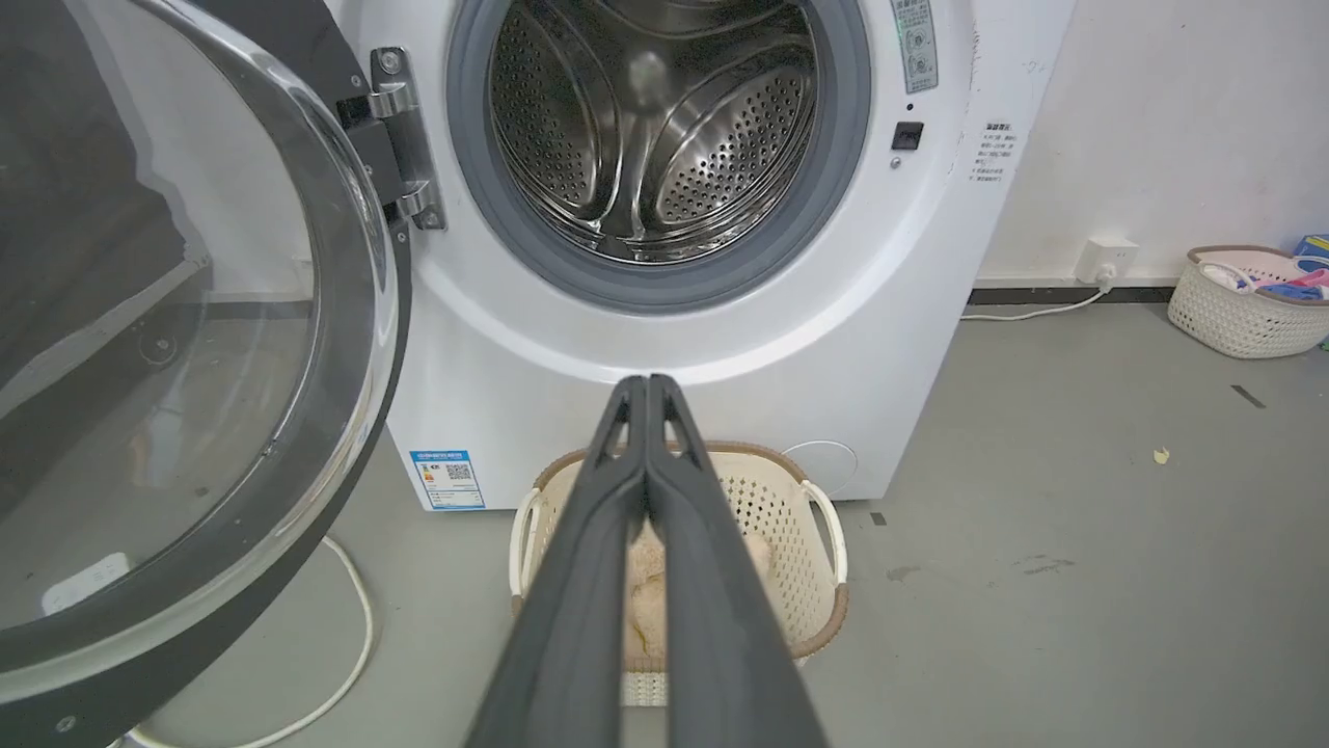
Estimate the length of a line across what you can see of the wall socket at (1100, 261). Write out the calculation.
Physical span ≈ 10.8 cm
Edges: (1078, 261), (1133, 261)
Span in the image = 1133 - 1078 = 55 px
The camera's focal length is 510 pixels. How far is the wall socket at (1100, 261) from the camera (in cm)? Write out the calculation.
Depth = focal length · physical span / span in the image = 510 · 10.8 / 55 = 100.1 cm
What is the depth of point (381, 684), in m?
0.51
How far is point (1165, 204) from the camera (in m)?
0.98
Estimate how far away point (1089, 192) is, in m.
0.97
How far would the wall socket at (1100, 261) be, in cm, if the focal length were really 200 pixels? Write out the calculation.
Depth = focal length · physical span / span in the image = 200 · 10.8 / 55 = 39.3 cm
